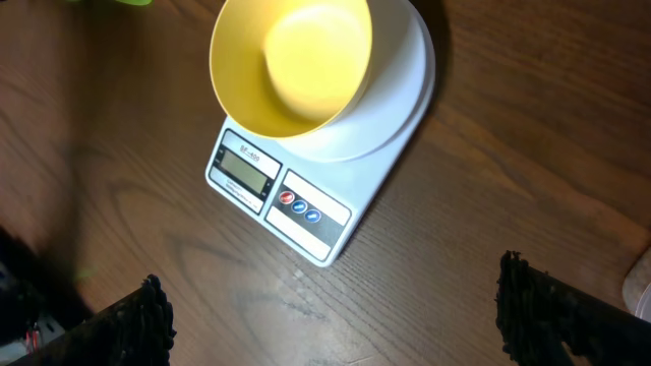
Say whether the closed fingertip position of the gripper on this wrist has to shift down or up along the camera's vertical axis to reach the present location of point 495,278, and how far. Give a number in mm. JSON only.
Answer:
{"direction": "down", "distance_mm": 39}

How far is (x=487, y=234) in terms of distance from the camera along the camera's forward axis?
0.251 metres

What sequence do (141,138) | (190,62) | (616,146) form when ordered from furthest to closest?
(141,138), (190,62), (616,146)

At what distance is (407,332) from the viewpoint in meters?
0.274

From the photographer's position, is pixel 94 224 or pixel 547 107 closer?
pixel 547 107

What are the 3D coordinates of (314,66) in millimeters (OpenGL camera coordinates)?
(-6, 87, -250)

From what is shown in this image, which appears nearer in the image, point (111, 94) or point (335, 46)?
point (335, 46)

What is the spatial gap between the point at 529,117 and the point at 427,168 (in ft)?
0.262

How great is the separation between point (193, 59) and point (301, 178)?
0.590 feet

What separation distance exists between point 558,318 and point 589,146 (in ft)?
0.705

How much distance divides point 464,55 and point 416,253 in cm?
16.0

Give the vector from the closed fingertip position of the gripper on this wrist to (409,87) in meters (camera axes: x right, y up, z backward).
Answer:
(0.061, 0.100, -0.135)

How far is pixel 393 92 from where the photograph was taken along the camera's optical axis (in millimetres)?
233

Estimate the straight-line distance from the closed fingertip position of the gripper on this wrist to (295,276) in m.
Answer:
0.221

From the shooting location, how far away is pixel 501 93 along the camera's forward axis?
0.244 m

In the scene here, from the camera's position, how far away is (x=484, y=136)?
0.249 meters

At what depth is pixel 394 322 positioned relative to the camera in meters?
0.278

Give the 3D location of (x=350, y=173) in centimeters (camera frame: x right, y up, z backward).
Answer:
(2.2, 0.6, -26.3)

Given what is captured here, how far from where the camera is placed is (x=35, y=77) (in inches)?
16.95

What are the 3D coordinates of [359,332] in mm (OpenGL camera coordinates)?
(33, -133, -289)

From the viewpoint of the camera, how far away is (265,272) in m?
0.319

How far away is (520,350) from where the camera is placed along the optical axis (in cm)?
7.6

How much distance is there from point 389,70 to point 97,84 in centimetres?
35.5

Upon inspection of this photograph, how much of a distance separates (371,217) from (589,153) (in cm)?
16.1

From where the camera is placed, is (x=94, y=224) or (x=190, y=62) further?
(x=94, y=224)

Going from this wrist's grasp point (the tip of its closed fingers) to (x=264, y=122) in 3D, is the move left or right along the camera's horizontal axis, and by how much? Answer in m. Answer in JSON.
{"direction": "left", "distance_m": 0.041}

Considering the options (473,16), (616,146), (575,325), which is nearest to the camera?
(575,325)
